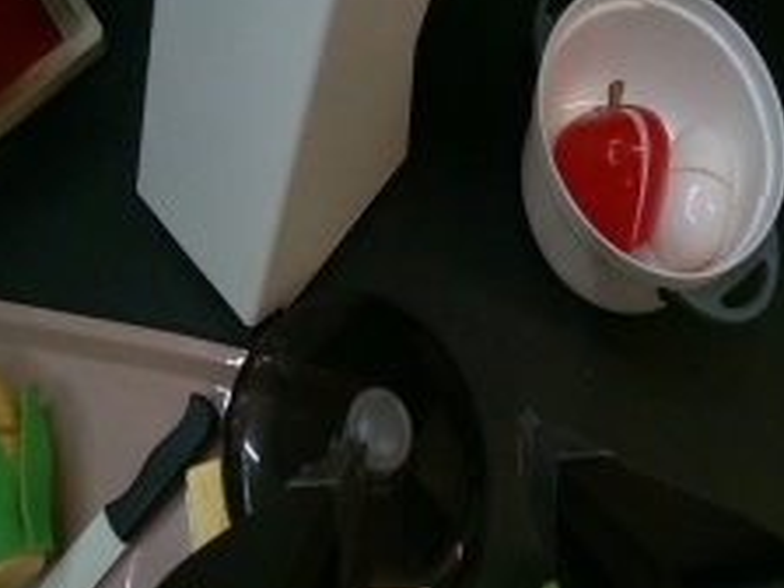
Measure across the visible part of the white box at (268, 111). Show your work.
Real span ≈ 11.6 cm
Edges: (144, 99), (408, 126)
Span in pixels = √((408 - 144)² + (126 - 99)²) = 265 px
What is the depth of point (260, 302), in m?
0.239
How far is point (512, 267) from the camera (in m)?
0.287
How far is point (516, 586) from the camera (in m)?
0.252
